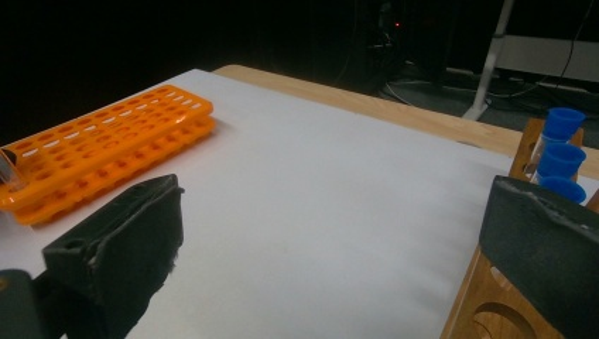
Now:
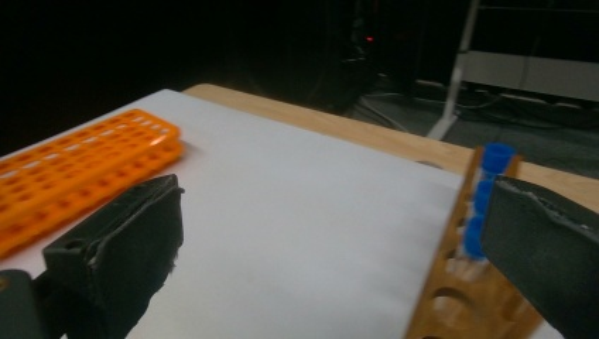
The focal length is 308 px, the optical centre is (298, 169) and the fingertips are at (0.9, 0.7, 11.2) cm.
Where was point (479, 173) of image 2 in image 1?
[540, 140]
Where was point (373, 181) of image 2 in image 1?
[410, 159]
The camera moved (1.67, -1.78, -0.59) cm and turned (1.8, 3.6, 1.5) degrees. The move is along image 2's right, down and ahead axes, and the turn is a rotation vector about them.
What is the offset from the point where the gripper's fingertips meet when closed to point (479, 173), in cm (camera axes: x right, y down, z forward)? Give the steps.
Same point in image 1: (540, 140)
Lens distortion: small
Corrected for the turn = (540, 140) rotated by (-1.8, -3.6, -1.5) degrees = (509, 145)
Shift in x = 509 - 479 = 30 px
Pixels from centre = 509 - 298 = 211 px
Depth = (focal length * move right - pixels from centre * move ahead) / shift = (308 * 1.67 - 211 * (-0.59)) / 30 = (514.36 - (-124.49)) / 30 = 638.85 / 30 = 21.3 cm
Right of the camera = (x - centre x) * depth / focal length = (479 - 298) * 21.3 / 308 = 12.5 cm
Down from the camera = (y - centre y) * depth / focal length = (173 - 169) * 21.3 / 308 = 0.3 cm
From the fingertips = (right, down, depth) - fingertips = (12.5, 0.3, 21.3) - (0.9, 0.7, 11.2) = (11.6, -0.4, 10.1) cm
Would closing now pinch that exact spot? no
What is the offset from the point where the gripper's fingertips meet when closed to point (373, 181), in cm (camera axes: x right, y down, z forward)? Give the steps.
Same point in image 1: (410, 159)
Lens distortion: small
Corrected for the turn = (410, 159) rotated by (-1.8, -3.6, -1.5) degrees = (388, 166)
Shift in x = 388 - 373 = 15 px
Pixels from centre = 388 - 298 = 90 px
Depth = (focal length * move right - pixels from centre * move ahead) / shift = (308 * 1.67 - 90 * (-0.59)) / 15 = (514.36 - (-53.1)) / 15 = 567.46 / 15 = 37.8 cm
Right of the camera = (x - centre x) * depth / focal length = (373 - 298) * 37.8 / 308 = 9.2 cm
Down from the camera = (y - centre y) * depth / focal length = (181 - 169) * 37.8 / 308 = 1.5 cm
From the fingertips = (right, down, depth) - fingertips = (9.2, 1.5, 37.8) - (0.9, 0.7, 11.2) = (8.3, 0.8, 26.6) cm
Would closing now pinch that exact spot? no
